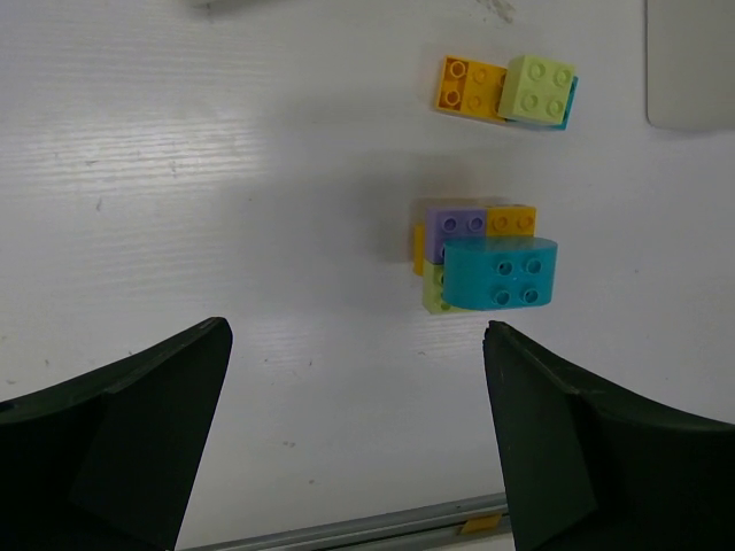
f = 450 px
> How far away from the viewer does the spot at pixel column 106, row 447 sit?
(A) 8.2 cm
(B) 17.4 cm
A
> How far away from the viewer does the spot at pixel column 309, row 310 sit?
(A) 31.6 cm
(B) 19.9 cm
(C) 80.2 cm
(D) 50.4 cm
A
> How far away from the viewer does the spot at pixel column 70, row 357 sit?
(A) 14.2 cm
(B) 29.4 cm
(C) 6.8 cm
B
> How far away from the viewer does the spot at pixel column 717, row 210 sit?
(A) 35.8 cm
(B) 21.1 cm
A
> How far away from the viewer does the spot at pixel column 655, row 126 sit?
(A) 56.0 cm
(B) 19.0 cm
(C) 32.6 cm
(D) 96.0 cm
C
